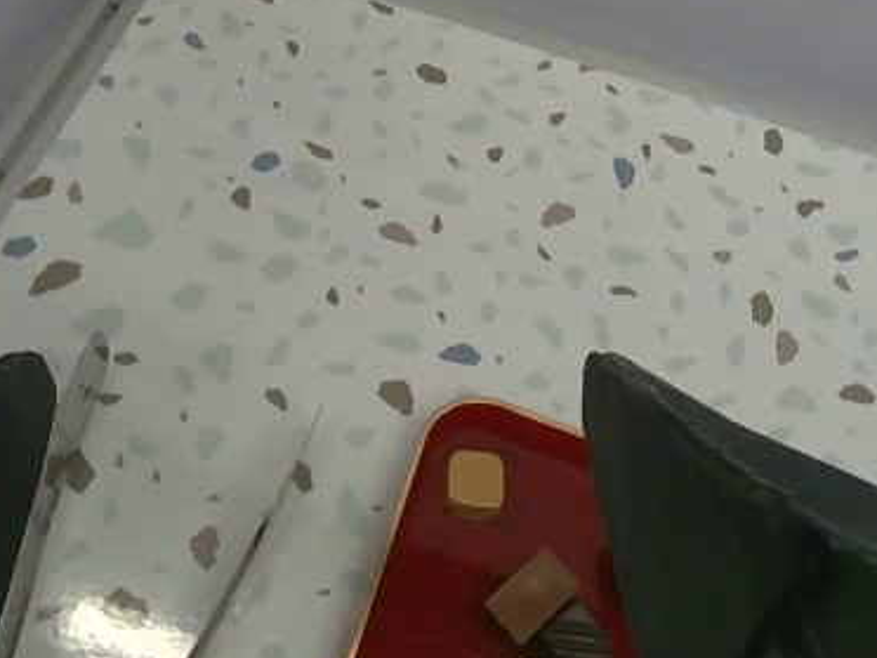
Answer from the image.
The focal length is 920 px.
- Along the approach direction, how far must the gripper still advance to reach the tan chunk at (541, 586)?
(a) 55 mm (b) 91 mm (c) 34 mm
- (a)
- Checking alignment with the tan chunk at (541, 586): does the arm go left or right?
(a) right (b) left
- (a)
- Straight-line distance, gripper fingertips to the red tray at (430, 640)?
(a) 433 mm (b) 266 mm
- (b)
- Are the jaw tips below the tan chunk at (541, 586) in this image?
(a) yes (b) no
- (b)
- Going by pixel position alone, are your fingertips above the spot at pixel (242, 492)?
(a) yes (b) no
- (a)
